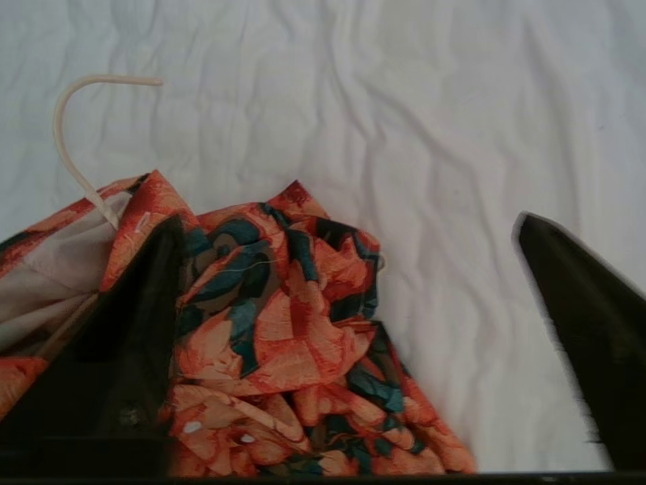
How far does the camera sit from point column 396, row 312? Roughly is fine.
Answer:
The depth is 40 centimeters.
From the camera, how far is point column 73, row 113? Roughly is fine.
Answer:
Estimated at 51 centimeters.
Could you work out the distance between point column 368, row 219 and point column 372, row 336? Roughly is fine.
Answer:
Close to 11 centimeters.
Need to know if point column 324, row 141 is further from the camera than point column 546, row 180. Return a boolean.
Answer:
true
